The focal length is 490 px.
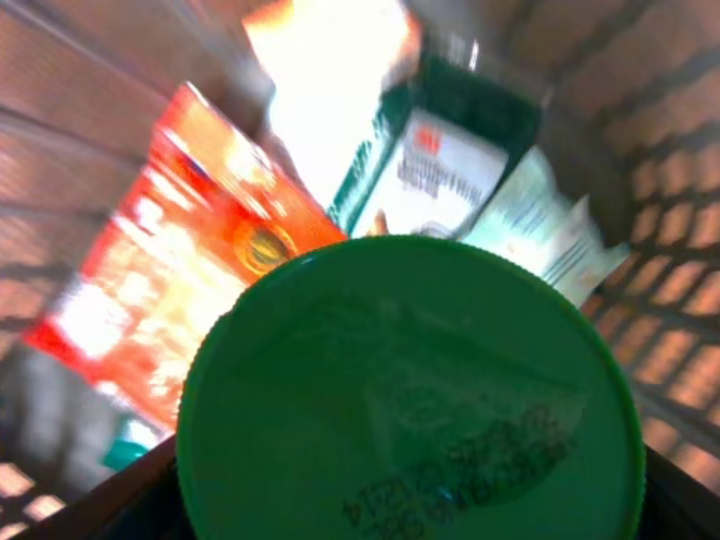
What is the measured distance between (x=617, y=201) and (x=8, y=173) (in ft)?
0.946

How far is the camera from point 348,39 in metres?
0.258

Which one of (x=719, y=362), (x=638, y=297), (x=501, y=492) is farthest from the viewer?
(x=638, y=297)

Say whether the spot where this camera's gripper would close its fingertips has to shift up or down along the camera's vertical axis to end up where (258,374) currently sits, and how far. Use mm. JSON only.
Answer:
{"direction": "up", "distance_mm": 19}

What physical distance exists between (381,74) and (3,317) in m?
0.229

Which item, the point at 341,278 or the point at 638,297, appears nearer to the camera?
the point at 341,278

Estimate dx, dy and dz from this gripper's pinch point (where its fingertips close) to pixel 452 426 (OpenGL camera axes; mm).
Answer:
(7, 12, 29)

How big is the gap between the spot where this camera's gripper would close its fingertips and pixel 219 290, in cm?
16.4

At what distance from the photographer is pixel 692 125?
0.213 meters

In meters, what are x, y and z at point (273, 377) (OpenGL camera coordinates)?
(-0.012, -0.015, -0.070)

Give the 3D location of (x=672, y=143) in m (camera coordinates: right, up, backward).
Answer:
(0.156, 0.063, -0.231)

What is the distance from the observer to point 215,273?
0.788ft

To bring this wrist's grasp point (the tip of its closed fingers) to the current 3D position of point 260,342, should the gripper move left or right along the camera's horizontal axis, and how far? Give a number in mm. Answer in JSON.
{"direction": "left", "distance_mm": 20}

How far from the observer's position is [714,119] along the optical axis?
199 mm

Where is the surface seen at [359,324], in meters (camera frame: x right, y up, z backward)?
(0.000, -0.008, -0.072)

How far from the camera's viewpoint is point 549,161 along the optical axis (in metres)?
0.266

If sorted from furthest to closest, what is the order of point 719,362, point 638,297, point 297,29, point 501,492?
1. point 297,29
2. point 638,297
3. point 719,362
4. point 501,492

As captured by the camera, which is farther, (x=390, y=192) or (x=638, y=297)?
(x=390, y=192)

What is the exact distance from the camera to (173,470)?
76 mm

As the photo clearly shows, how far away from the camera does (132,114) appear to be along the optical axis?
0.227 meters

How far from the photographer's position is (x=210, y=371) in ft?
0.233

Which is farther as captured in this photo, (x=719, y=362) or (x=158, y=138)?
(x=158, y=138)

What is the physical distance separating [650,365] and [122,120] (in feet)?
0.837

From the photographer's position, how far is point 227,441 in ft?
0.221

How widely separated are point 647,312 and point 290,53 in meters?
0.222

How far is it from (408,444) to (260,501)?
0.021 metres

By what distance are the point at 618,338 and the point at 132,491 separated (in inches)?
8.71
